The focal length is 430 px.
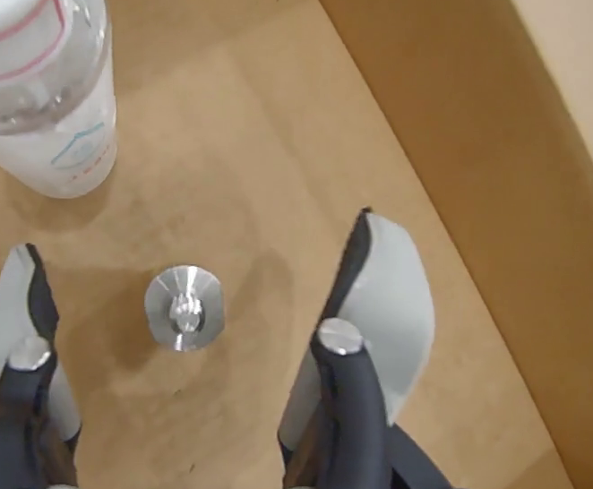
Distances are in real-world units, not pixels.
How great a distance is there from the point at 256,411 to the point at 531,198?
12.9cm

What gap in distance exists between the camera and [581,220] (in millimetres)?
158

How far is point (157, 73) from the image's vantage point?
16.1cm

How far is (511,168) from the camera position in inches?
6.57

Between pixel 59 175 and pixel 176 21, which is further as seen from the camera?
pixel 176 21

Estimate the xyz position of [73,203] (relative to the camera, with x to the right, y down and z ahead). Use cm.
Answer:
(-8.4, -1.5, 14.8)

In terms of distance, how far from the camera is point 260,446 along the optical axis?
6.81 inches

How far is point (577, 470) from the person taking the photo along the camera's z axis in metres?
0.225

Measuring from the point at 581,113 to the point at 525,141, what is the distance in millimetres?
17

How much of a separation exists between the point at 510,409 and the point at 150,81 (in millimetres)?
217

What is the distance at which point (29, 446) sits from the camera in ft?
0.203

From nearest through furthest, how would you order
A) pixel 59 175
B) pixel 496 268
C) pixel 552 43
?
pixel 59 175 → pixel 552 43 → pixel 496 268

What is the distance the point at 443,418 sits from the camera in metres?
0.204

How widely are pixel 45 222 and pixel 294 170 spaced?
0.330ft

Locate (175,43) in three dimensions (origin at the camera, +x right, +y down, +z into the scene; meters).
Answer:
(-0.048, -0.080, 0.163)

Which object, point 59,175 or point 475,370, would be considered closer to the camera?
point 59,175

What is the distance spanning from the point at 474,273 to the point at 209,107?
5.40 inches

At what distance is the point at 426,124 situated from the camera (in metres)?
0.183

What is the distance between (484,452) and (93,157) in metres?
0.210

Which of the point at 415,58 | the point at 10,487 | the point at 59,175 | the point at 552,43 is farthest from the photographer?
the point at 415,58

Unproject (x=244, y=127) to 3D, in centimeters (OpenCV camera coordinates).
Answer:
(-2.2, -4.7, 17.3)

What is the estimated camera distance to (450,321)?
8.12 inches

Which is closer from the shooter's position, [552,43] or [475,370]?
[552,43]
